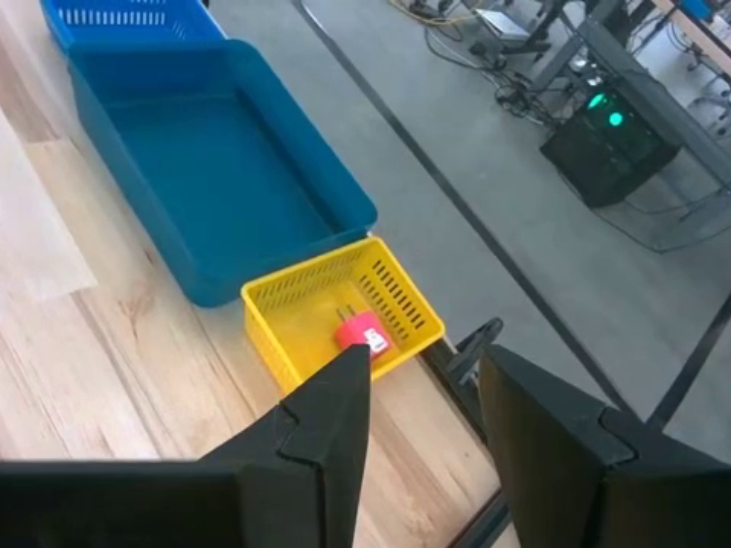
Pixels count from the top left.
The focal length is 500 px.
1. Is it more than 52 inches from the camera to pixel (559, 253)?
yes
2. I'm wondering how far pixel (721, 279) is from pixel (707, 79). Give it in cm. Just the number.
117.2
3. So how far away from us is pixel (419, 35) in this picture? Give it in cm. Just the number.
277.3
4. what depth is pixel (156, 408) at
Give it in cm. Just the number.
35.9
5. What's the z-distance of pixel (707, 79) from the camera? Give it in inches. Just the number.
93.7
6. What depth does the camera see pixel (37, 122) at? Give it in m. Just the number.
0.446
